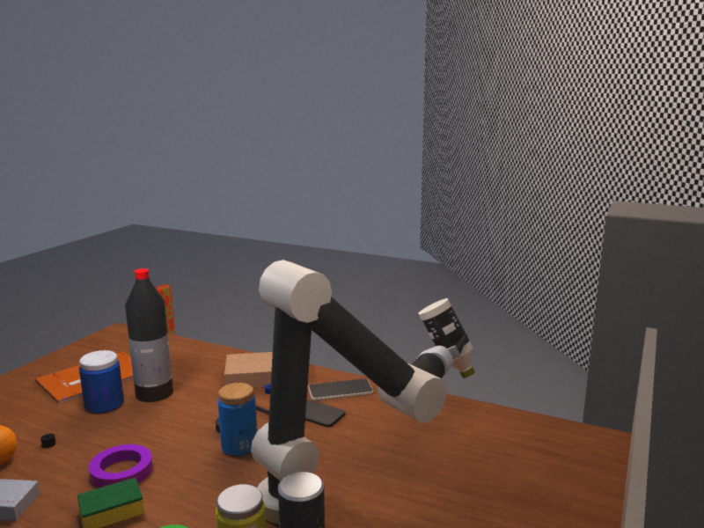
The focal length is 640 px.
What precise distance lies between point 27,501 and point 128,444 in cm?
20.6

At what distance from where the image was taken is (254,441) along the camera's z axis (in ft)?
3.659

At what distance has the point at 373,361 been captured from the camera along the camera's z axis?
1.073 m

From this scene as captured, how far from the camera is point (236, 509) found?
991 mm

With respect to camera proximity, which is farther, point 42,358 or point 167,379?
point 42,358

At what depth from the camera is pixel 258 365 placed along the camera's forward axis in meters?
1.592

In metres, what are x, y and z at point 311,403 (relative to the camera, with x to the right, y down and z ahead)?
(-0.093, 0.322, 1.478)

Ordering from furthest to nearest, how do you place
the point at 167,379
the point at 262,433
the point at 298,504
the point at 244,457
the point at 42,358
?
the point at 42,358
the point at 167,379
the point at 244,457
the point at 262,433
the point at 298,504

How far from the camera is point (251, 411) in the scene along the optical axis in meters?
1.275

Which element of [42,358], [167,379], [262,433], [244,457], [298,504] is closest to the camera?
[298,504]

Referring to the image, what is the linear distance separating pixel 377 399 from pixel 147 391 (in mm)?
540

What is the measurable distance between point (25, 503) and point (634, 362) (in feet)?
5.681

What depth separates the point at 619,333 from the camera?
2.031m

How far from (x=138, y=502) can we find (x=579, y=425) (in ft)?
3.003

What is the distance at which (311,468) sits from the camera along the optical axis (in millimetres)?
1103

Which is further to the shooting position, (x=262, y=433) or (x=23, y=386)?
(x=23, y=386)

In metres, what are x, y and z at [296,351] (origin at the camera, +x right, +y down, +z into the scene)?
(-0.091, 0.143, 1.042)

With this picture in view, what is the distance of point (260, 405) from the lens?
148.8 centimetres

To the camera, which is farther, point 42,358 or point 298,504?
point 42,358

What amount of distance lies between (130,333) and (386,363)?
0.682 metres

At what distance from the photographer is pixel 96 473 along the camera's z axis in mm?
1199

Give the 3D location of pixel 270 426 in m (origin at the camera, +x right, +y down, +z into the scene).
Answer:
(-0.138, 0.275, 1.085)

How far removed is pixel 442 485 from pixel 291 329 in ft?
1.446
